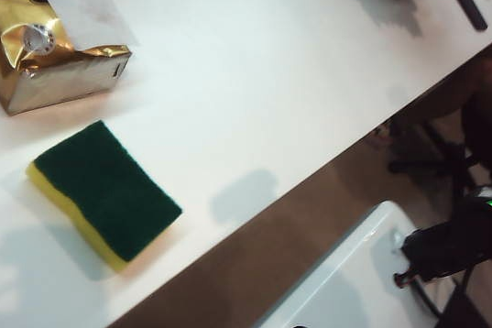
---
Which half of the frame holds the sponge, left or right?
left
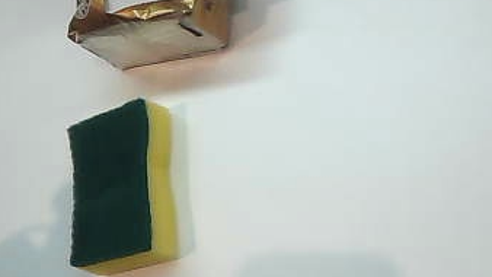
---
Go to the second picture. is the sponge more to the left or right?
left
